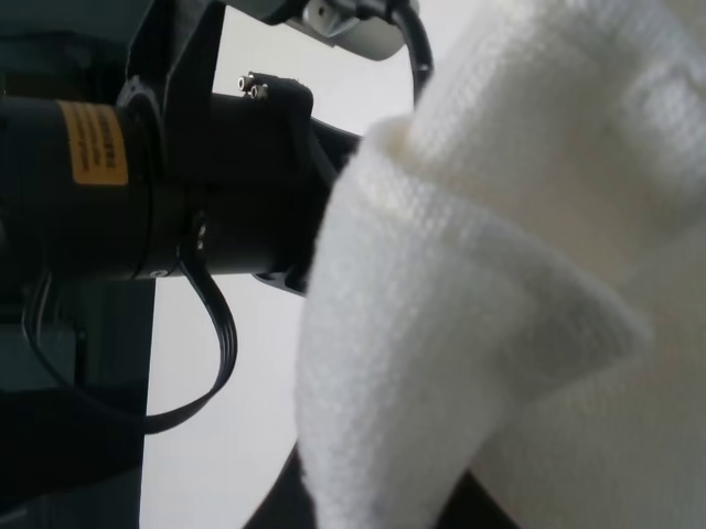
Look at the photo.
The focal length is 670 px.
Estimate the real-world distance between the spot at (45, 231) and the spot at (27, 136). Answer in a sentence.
The 3D distance between the spot at (45, 231) and the spot at (27, 136) comes to 1.0 in.

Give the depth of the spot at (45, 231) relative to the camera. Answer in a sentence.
From the lens, the spot at (45, 231) is about 6.9 in away.

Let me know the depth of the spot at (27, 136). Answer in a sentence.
Seen from the camera, the spot at (27, 136) lies at a depth of 6.9 in.

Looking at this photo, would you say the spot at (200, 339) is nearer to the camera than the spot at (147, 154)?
No

